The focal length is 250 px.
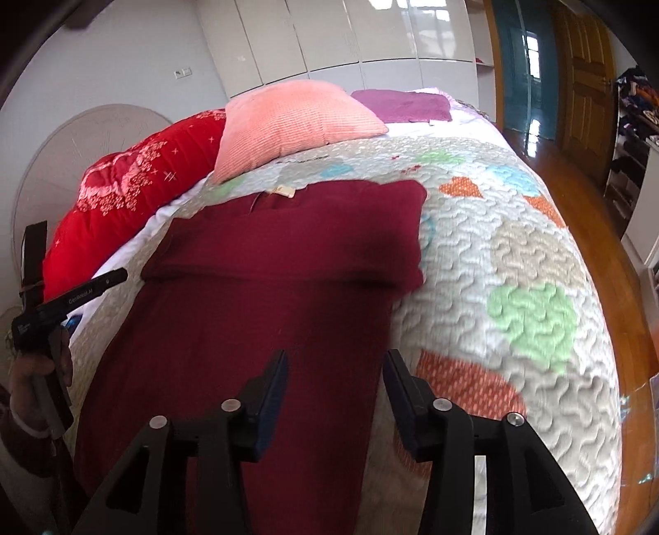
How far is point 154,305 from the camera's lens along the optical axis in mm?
273

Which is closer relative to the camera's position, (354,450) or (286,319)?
(354,450)

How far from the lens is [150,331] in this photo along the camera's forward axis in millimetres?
241

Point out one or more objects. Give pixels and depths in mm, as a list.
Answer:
- maroon sweater (263, 296): 242 mm
- quilt (515, 255): 208 mm

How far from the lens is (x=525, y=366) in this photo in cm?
14.4

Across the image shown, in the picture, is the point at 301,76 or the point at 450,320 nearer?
the point at 450,320

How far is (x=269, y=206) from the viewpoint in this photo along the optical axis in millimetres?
365

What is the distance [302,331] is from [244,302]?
0.253 feet

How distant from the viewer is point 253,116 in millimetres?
460

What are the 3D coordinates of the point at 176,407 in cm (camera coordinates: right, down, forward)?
(-13.6, 10.1, 17.6)

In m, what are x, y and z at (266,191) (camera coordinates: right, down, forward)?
(-0.115, -0.177, 0.413)

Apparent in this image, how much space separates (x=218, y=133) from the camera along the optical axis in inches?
23.71

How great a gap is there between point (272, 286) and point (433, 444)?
8.42 inches

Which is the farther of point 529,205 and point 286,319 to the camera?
point 529,205

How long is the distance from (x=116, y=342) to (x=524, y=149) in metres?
2.785

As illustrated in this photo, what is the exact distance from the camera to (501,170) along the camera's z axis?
12.13 inches

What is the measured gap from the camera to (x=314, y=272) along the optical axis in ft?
0.806

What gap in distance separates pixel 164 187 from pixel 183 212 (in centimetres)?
14.4
